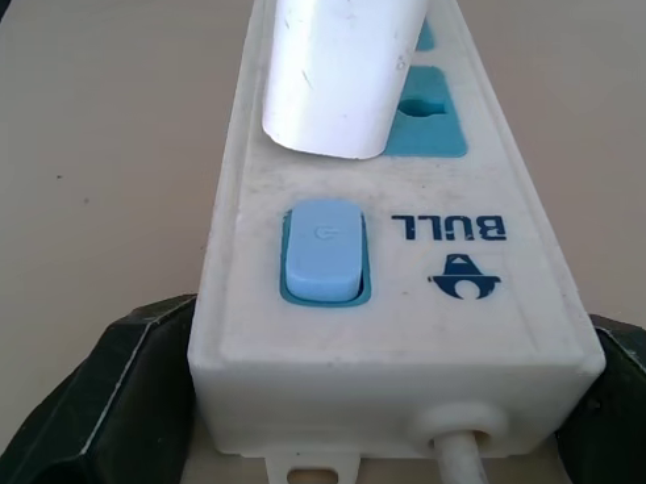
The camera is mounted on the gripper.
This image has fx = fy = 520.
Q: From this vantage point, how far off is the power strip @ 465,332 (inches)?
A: 2.8 inches
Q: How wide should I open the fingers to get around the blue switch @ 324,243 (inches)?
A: 0.5 inches
